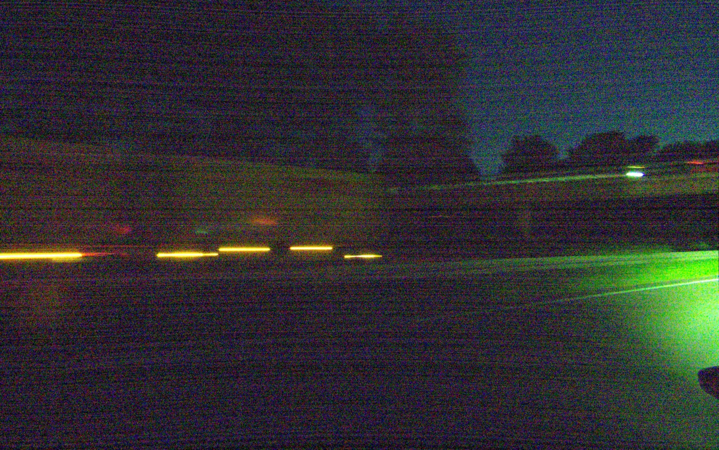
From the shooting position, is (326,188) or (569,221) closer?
(326,188)

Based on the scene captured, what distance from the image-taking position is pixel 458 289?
24.2 feet

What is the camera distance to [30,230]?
10215 millimetres

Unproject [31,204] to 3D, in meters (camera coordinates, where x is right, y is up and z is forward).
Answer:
(-9.16, 0.61, 10.21)

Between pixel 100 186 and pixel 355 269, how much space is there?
9.09 m

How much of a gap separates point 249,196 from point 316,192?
259 centimetres

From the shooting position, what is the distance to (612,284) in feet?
31.4

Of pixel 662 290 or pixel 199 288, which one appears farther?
pixel 662 290

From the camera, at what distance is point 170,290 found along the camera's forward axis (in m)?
5.08

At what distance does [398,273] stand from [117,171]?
9.49m

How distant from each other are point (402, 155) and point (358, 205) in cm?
1040

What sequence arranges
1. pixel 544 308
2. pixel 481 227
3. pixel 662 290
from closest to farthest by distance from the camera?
1. pixel 544 308
2. pixel 662 290
3. pixel 481 227

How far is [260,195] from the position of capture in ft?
43.9

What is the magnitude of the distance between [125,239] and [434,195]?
25.7 meters

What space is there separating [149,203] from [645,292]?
1394 cm

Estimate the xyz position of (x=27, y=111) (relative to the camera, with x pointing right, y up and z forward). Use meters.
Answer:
(-19.33, 6.45, 21.28)

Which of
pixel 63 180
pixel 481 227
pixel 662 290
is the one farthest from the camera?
pixel 481 227

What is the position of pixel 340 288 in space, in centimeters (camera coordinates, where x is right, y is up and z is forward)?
(-39, -106, 674)

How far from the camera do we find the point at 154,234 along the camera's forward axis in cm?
1171

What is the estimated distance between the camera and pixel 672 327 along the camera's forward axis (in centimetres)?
573

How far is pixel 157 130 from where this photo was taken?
17564 millimetres

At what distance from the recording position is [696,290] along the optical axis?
9.21 m

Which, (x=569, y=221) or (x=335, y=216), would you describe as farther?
(x=569, y=221)
